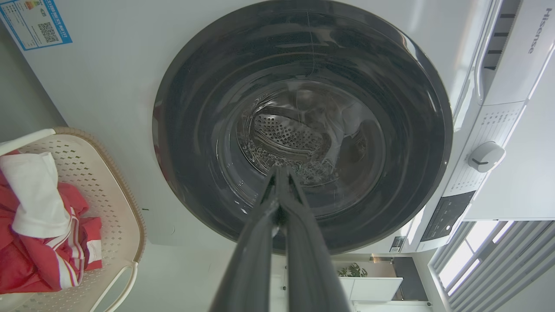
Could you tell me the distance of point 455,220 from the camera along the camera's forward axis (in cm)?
48.3

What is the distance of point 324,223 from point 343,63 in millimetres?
330

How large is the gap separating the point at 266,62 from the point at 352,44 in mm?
119

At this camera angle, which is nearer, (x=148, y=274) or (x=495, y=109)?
(x=495, y=109)

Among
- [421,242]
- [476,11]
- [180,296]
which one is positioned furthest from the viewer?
[180,296]

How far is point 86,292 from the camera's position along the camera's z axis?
1.201 feet

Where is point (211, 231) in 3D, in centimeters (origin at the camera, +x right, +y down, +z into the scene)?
(-17.6, 17.4, 55.7)

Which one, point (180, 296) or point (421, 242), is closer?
point (421, 242)

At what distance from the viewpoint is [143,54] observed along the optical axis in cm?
31.4

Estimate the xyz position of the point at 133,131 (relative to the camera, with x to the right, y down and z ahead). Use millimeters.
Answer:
(-275, -65, 396)

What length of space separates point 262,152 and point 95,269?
16.21 inches

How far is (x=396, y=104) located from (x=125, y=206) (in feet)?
1.726

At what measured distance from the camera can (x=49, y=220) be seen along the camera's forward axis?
0.307 m

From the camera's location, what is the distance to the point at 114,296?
379 millimetres

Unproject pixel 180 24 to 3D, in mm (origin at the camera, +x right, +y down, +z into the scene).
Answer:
(-136, -197, 285)

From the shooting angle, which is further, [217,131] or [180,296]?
[180,296]

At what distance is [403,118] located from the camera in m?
0.311

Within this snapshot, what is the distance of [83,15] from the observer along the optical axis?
0.951ft

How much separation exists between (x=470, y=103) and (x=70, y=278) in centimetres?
72.6

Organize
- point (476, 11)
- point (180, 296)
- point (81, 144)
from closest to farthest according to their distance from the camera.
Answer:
1. point (476, 11)
2. point (81, 144)
3. point (180, 296)

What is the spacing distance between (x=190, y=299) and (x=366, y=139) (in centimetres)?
103.3

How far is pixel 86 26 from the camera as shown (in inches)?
11.73

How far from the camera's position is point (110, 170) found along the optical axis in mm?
378
